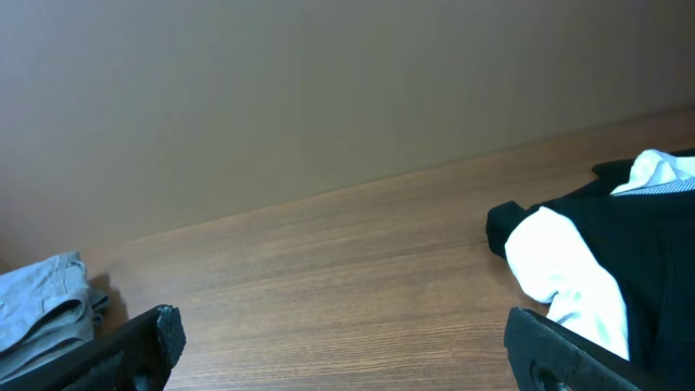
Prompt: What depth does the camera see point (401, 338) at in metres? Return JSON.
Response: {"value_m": 0.316}

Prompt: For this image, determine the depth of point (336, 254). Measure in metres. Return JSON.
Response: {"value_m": 0.469}

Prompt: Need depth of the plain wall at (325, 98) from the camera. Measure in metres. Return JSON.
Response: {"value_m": 0.571}

